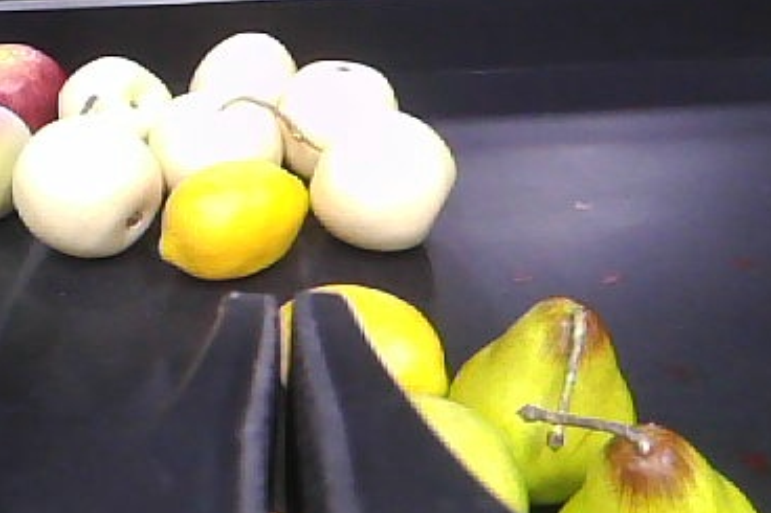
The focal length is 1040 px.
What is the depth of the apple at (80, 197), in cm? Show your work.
Physical size ≈ 8.0 cm
Endpoints: (56, 247), (118, 123)
Size in pixels = √((118 − 56)² + (247 − 123)²) = 139 px
Distance = focal length × physical size / size in pixels = 1040 × 8.0 / 139 = 59.9 cm
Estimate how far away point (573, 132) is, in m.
0.74
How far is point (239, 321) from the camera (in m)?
0.11
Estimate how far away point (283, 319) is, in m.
0.42
